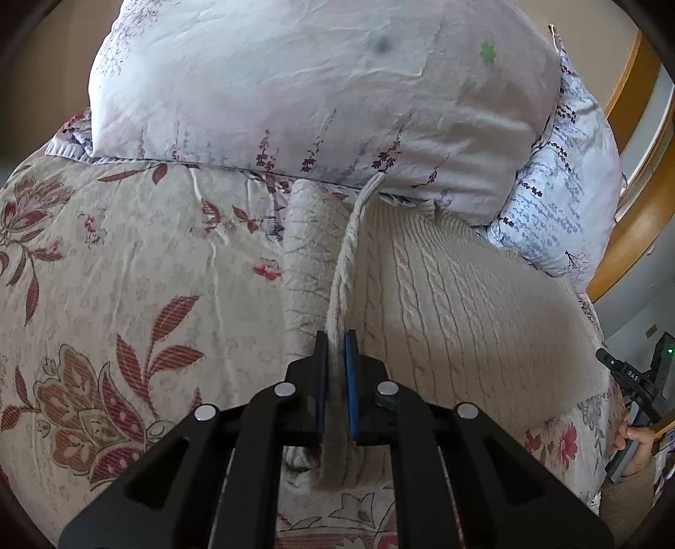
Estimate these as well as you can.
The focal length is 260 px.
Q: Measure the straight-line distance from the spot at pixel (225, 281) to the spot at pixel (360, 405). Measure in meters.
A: A straight line from the spot at pixel (225, 281) to the spot at pixel (360, 405) would be 0.109 meters long.
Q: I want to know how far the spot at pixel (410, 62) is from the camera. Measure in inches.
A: The spot at pixel (410, 62) lies at roughly 5.4 inches from the camera.
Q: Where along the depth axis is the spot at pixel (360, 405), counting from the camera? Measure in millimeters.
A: The spot at pixel (360, 405) lies at roughly 72 millimeters from the camera.
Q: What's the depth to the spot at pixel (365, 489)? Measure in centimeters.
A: The spot at pixel (365, 489) sits 9.6 centimeters from the camera.
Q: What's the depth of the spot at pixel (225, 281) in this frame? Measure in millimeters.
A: The range from the camera to the spot at pixel (225, 281) is 144 millimeters.
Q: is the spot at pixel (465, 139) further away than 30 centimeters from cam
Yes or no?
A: No
